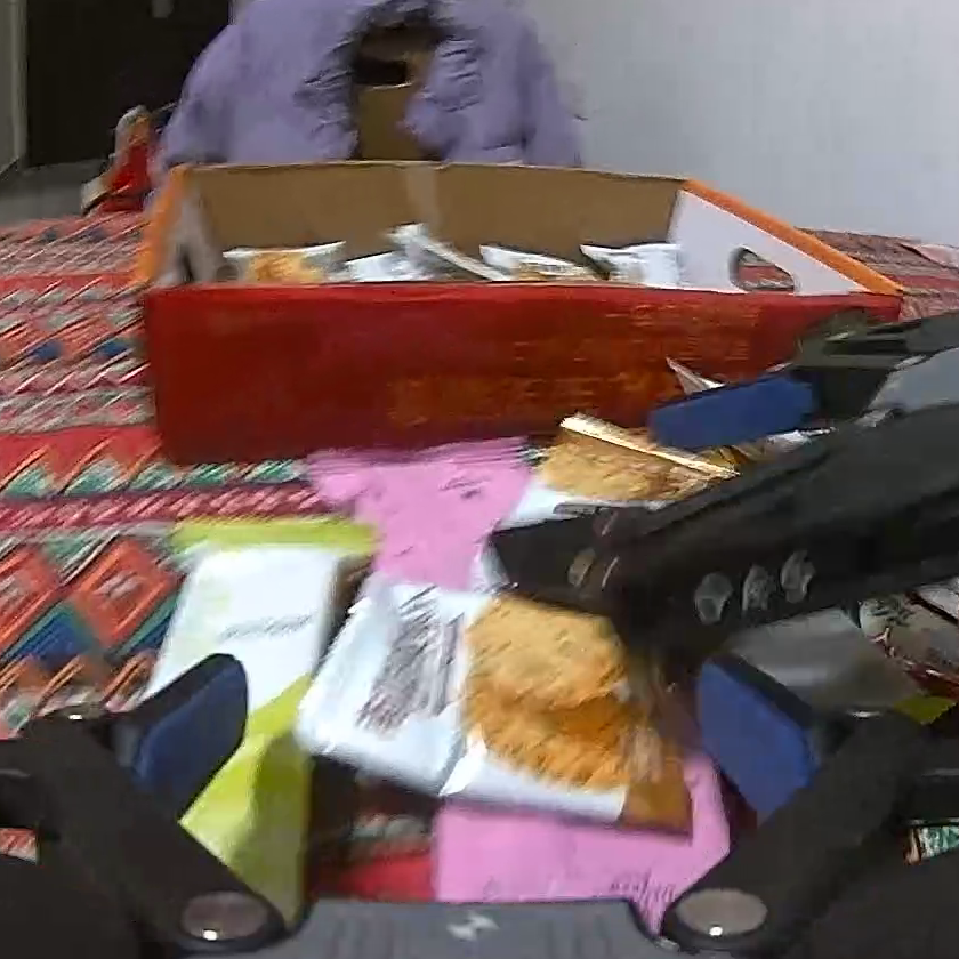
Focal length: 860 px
Length of the packet seen at (x=441, y=693) (longest side)? Measure in millimeters. Digits only.
75
Estimate how far the purple jacket seen at (x=270, y=90) lies from the cardboard box seen at (x=257, y=369) in the physical scene. Measure in millimeters. Digits only.
988
the packet seen at (x=441, y=693) vs the cardboard box seen at (x=257, y=369), which is further away
cardboard box
